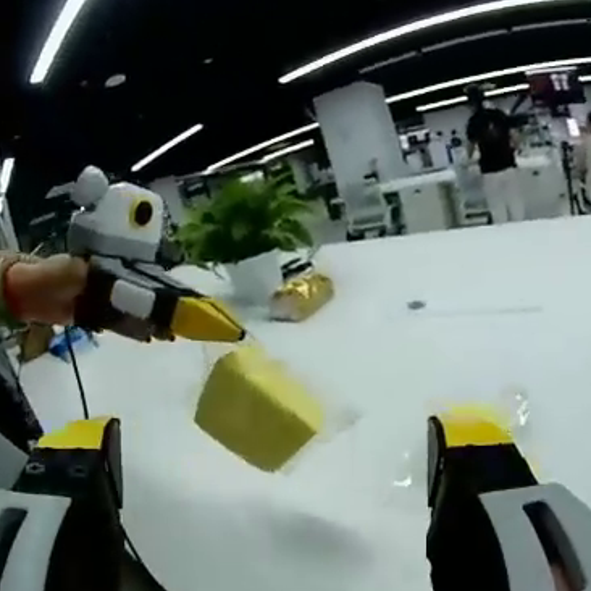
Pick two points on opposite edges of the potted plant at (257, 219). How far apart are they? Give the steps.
Real span ≈ 28.4 cm
Edges: (223, 265), (286, 182)
Span in the image = √((286 - 223)² + (265 - 182)²) = 104 px
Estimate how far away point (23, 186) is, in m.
4.151
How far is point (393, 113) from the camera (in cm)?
511.7
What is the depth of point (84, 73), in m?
2.758
